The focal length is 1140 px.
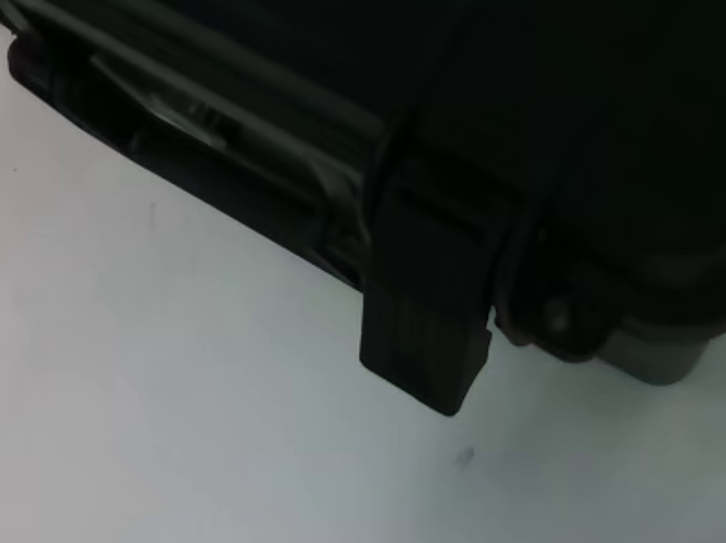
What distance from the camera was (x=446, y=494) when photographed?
293 millimetres

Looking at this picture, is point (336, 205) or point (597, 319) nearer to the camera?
point (597, 319)

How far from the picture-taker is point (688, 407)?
289mm

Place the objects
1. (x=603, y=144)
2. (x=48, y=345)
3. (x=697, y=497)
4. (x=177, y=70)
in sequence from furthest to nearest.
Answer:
(x=48, y=345) → (x=697, y=497) → (x=177, y=70) → (x=603, y=144)

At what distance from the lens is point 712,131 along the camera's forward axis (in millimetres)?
190

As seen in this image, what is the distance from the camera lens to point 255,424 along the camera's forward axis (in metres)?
0.306

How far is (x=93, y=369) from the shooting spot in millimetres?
321

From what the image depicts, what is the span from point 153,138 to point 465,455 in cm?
12.0

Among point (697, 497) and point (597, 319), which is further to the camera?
point (697, 497)

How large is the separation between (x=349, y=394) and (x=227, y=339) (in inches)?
1.50

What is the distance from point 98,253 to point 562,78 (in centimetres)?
17.7

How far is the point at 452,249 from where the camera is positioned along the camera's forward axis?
193 mm

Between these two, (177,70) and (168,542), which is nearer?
(177,70)

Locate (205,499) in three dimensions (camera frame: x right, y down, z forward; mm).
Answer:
(-42, 61, 304)

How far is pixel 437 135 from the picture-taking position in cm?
19.4

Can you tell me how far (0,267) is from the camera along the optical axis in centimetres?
33.6

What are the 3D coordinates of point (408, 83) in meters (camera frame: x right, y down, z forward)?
(0.008, -0.032, 0.198)

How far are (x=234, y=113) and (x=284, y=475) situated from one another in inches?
4.46

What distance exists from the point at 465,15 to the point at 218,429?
5.93 inches

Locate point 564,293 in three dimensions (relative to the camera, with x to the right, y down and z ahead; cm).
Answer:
(3.6, 0.4, 20.3)

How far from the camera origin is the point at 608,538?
0.935 feet

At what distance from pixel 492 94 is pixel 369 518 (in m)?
0.139

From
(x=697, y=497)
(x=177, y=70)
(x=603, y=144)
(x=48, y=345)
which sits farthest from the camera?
(x=48, y=345)
